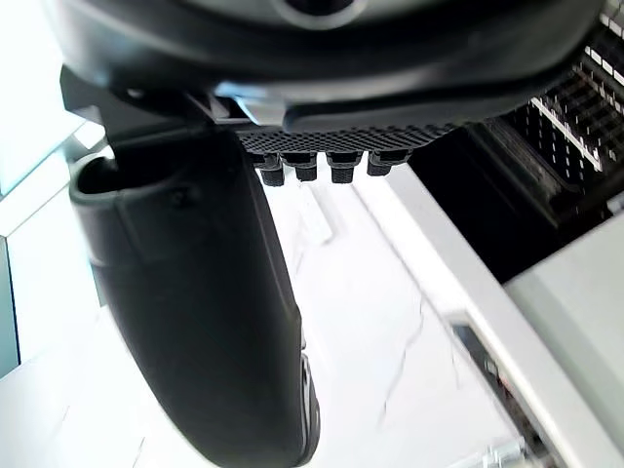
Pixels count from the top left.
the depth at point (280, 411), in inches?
2.7 inches
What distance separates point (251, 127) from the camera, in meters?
0.064 meters
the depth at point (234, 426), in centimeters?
6.8 centimeters
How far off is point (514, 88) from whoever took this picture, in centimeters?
4.6 centimeters
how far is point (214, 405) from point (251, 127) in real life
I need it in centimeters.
6.0 centimeters
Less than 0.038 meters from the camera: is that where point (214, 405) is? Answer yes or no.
no
